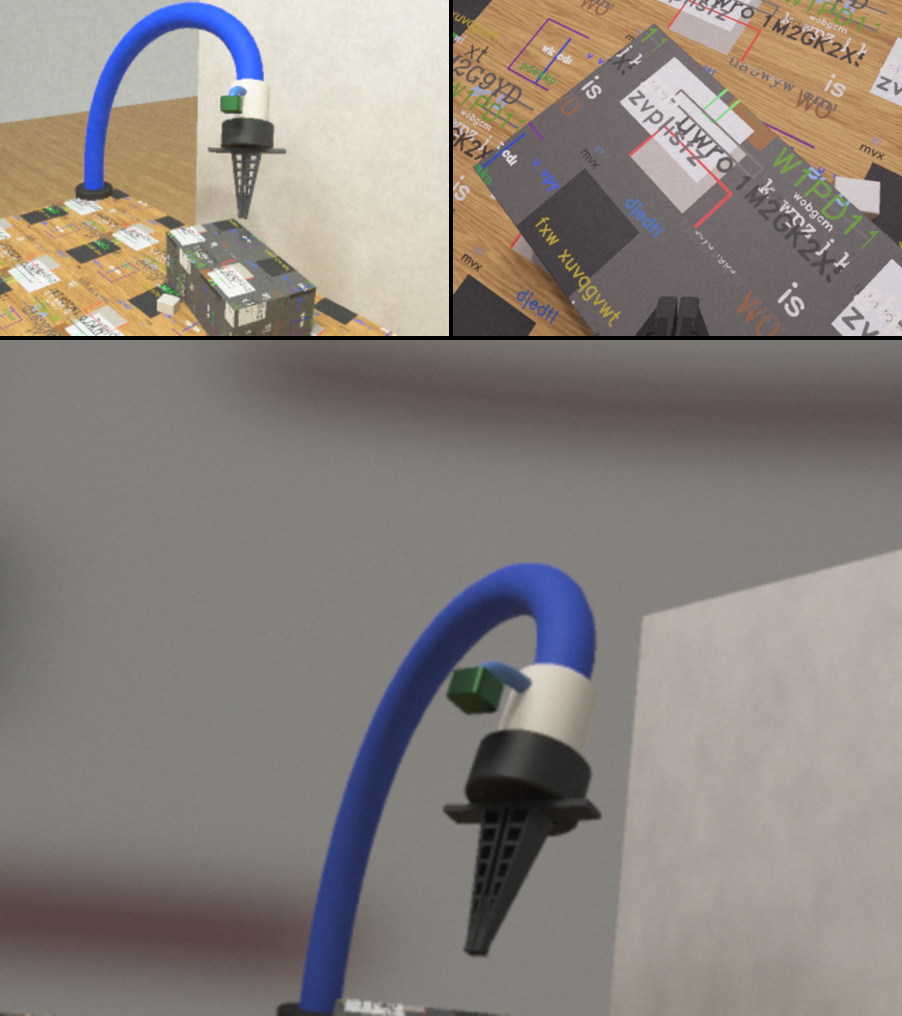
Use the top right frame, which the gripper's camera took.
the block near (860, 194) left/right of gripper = right
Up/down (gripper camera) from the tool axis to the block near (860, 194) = up
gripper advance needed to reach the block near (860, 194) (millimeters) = 132
